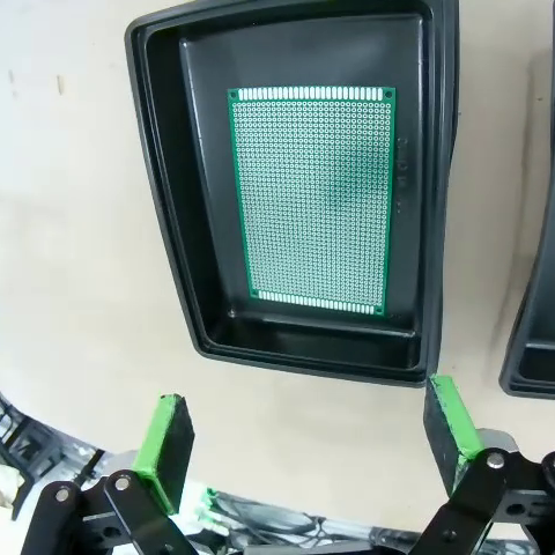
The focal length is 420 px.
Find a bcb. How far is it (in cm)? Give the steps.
Pixel: (317, 202)
Edges: (238, 198), (391, 201)
Span in the image = sqrt((391 - 238)**2 + (201 - 198)**2) = 153 px
Actual span ~ 7.8 cm
Depth = focal length * actual span / span in the image = 420 * 7.8 / 153 = 21.4 cm
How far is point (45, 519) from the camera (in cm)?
7.3
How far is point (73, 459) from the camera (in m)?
2.697
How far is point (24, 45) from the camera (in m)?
0.189
